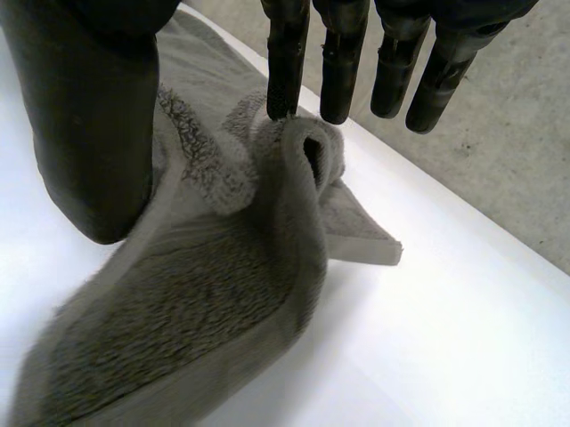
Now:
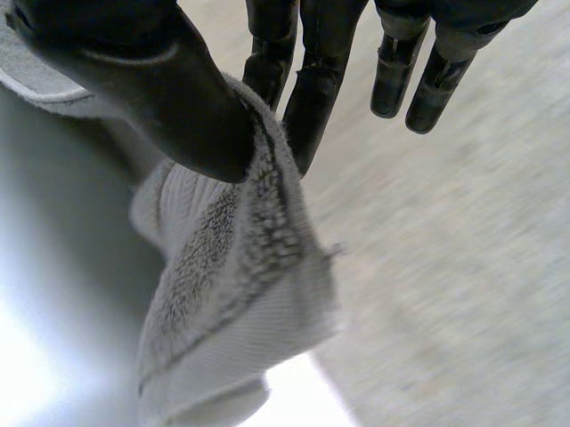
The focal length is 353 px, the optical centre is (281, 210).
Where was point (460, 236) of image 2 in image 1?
out of view
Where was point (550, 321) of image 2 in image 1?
out of view
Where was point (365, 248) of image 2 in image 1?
[521, 91]
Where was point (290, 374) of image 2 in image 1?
[476, 222]
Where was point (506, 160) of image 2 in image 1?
out of view
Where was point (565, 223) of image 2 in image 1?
out of view
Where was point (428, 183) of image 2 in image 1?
out of view
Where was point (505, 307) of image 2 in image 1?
out of view
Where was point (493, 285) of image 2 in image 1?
out of view
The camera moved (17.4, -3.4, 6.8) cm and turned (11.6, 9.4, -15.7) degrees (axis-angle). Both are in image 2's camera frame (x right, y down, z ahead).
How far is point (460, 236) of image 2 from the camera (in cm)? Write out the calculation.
In image 1: out of view, so can't triangulate
Estimated depth ~ 50.8 cm
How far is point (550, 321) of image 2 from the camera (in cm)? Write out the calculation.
In image 1: out of view, so can't triangulate
Estimated depth ~ 45.0 cm
